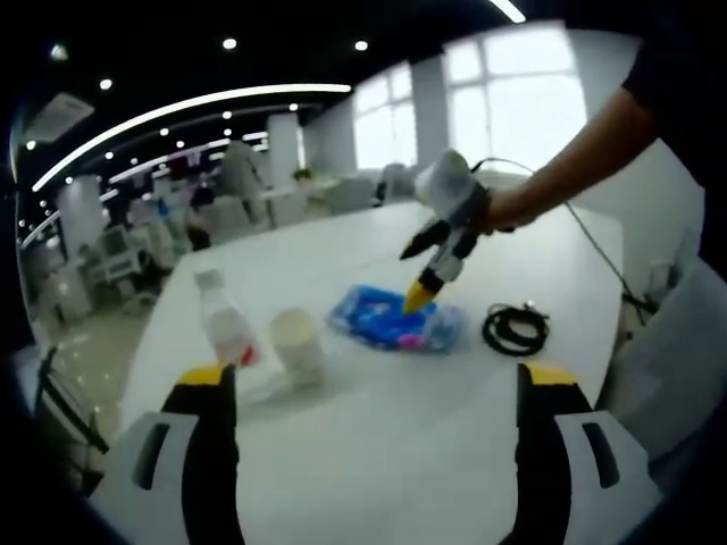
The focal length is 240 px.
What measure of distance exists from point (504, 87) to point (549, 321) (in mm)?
2711

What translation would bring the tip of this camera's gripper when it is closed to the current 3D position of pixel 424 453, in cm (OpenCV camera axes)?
(5.3, 13.3, 5.7)

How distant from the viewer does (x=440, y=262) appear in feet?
0.919

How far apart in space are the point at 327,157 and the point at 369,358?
229.38 inches

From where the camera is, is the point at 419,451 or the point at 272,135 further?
the point at 272,135

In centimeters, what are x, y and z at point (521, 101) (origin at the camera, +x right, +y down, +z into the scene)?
(153.4, -169.8, 168.8)

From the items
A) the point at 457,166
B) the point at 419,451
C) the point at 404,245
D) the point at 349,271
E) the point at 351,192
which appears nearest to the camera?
the point at 419,451

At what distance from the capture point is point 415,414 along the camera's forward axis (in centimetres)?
22.7

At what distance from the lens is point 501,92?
5.985ft

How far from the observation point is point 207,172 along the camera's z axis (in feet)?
7.493

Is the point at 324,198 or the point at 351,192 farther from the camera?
the point at 324,198

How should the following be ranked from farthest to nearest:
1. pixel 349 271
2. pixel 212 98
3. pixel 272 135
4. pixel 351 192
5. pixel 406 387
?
pixel 272 135, pixel 212 98, pixel 351 192, pixel 349 271, pixel 406 387

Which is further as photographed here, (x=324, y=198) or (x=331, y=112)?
(x=331, y=112)

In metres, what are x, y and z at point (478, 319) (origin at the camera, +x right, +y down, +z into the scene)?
(0.178, 0.089, 0.372)

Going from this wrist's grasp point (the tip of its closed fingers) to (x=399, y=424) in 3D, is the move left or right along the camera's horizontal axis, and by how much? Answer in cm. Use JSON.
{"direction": "right", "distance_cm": 3.1}

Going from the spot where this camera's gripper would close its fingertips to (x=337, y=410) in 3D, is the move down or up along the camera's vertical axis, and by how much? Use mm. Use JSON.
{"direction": "down", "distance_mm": 114}

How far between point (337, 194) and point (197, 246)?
1497mm

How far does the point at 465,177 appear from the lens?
0.806 feet

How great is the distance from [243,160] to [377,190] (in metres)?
1.562

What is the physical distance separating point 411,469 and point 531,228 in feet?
3.183

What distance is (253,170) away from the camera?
2231 millimetres

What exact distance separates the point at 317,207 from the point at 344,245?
2.774 m

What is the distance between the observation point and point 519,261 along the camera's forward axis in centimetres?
56.3

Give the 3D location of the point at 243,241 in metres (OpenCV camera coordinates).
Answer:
(-0.551, -0.108, 0.924)

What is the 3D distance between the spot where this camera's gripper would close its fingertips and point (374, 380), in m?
0.181

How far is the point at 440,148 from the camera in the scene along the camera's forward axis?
2843 mm

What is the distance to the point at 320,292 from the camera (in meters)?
0.498
